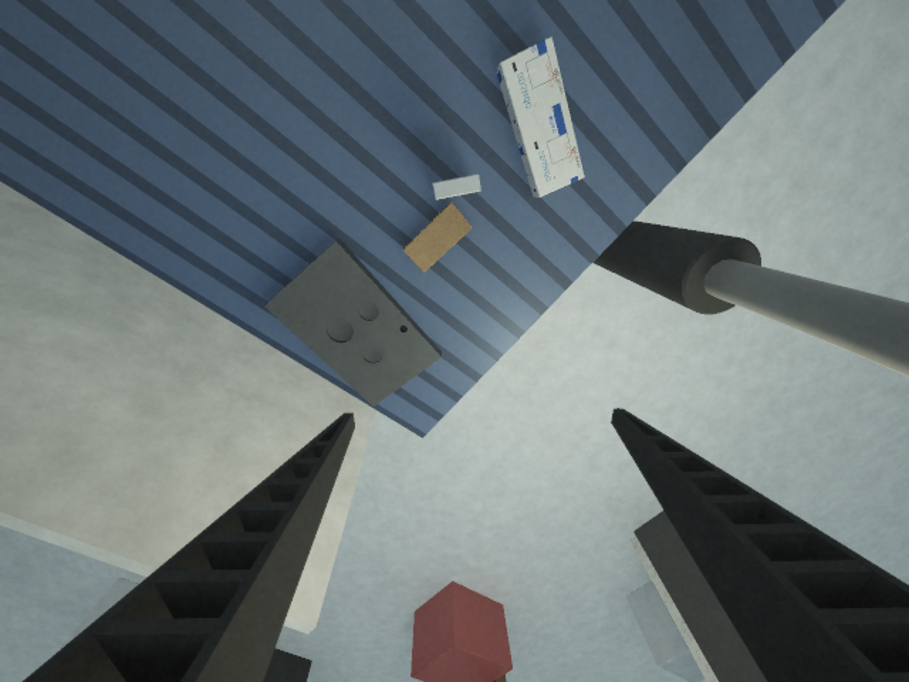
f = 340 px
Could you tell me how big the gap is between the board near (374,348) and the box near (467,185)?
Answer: ~108 millimeters
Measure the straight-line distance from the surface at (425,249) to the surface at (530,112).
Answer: ~159 millimeters
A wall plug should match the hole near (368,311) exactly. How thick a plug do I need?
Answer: ~23 millimeters
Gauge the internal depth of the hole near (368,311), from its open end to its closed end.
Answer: ~3 millimeters
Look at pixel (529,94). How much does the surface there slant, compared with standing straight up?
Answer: ~90°
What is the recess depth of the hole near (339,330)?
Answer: ~4 millimeters
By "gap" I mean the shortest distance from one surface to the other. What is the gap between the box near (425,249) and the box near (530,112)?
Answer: ~71 millimeters
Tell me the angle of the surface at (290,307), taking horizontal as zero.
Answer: ~0°
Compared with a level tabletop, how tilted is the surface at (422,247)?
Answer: ~0°
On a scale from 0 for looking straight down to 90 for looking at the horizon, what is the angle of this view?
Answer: ~24°
